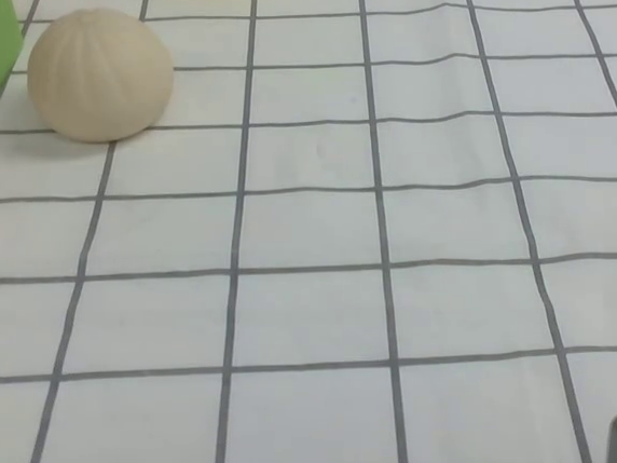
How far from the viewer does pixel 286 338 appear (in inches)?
11.35

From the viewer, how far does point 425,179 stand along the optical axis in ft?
1.117

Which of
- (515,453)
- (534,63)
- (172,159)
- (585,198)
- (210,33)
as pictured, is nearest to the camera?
(515,453)

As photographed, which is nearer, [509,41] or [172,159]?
[172,159]

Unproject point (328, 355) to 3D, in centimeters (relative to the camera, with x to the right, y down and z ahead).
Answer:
(0.6, 3.6, 28.3)

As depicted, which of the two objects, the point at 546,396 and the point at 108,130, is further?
the point at 108,130

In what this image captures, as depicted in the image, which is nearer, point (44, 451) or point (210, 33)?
point (44, 451)

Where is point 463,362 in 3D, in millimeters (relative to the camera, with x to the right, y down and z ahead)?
(44, 38, 278)

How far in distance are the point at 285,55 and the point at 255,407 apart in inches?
7.13

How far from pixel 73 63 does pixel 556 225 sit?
0.573ft

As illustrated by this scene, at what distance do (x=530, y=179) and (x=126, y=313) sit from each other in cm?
14.4

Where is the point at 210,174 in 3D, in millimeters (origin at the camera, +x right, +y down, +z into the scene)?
(-34, -20, 348)

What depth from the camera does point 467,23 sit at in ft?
1.373

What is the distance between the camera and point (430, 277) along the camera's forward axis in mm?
304

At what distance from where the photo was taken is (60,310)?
30.3 cm

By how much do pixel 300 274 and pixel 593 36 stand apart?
183 millimetres

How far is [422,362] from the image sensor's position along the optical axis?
0.279m

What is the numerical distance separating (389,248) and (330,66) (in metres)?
0.111

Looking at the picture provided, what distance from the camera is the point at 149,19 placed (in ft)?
1.413

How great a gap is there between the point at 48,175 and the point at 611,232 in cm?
19.5

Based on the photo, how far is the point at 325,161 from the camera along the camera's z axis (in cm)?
35.2

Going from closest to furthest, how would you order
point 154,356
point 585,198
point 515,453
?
point 515,453 < point 154,356 < point 585,198

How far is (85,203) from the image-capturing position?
1.115 feet
